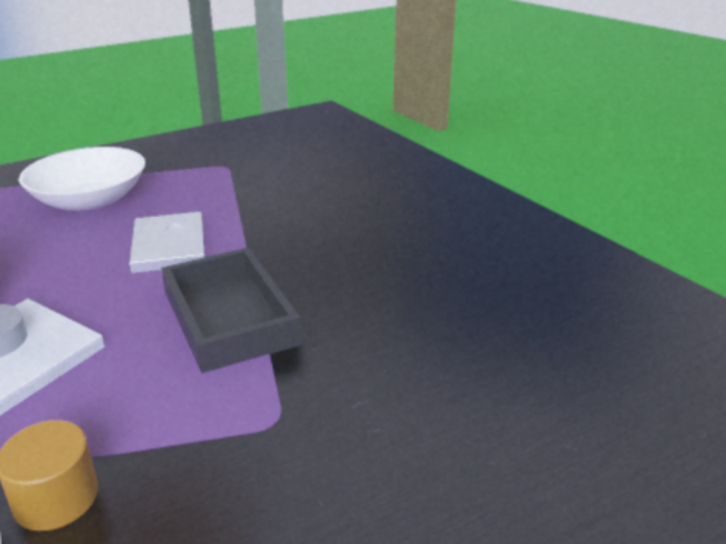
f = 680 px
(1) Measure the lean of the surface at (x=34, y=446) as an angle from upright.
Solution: 90 deg
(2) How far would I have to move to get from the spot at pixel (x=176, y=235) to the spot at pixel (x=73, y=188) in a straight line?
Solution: 182mm
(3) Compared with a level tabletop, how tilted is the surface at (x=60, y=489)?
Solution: 90 deg
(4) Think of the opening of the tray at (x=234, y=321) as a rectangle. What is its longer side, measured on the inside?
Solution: 98mm
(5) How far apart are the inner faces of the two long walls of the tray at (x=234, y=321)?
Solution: 60mm
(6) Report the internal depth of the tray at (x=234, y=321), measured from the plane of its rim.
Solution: 17mm
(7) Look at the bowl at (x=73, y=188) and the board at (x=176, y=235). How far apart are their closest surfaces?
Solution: 40mm
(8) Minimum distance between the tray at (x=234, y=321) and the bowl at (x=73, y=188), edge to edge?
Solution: 154mm
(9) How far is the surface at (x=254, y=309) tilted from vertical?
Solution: 90 deg
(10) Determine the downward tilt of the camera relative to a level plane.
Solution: 31 deg
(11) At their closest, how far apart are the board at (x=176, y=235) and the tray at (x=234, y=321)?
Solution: 28mm
